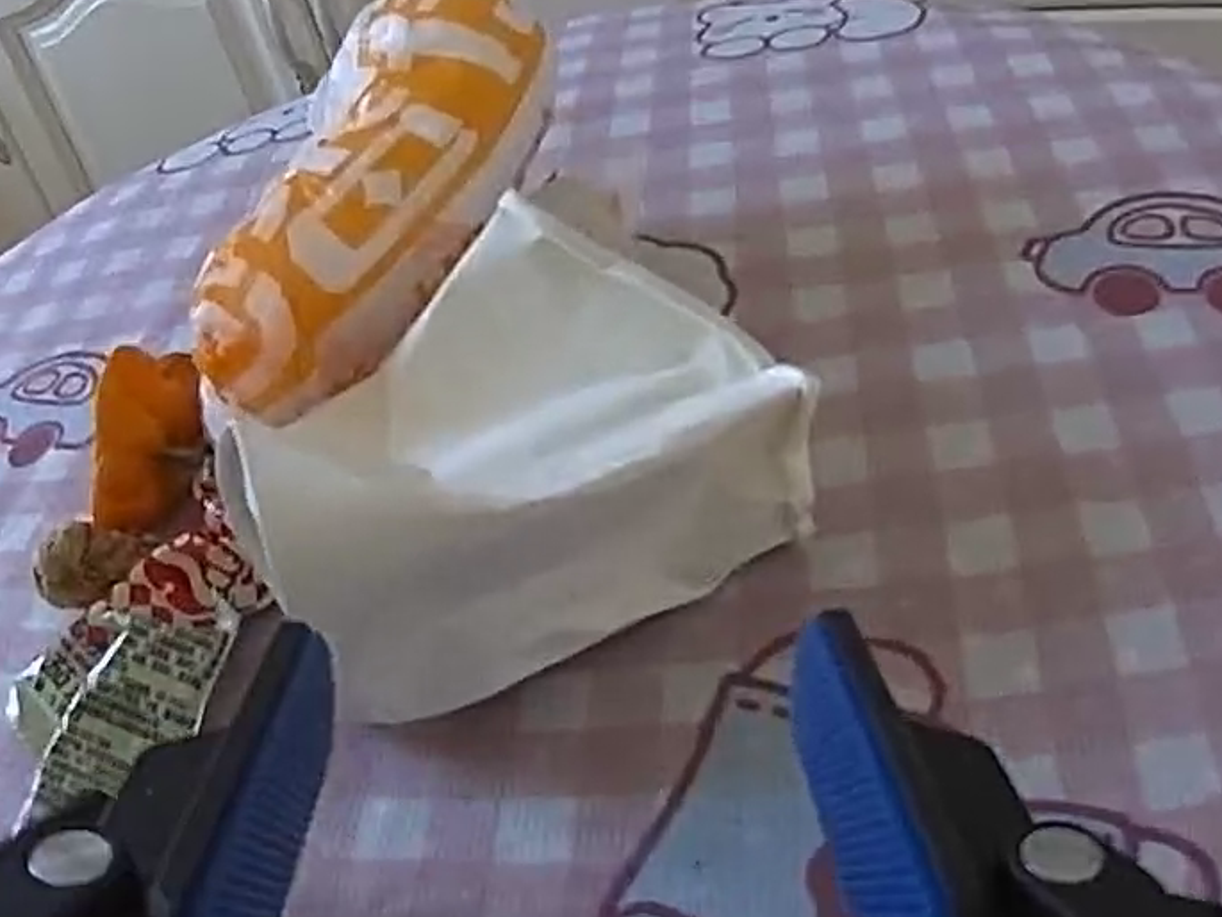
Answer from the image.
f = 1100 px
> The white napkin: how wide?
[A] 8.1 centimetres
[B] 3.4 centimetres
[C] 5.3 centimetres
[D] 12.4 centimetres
[A] 8.1 centimetres
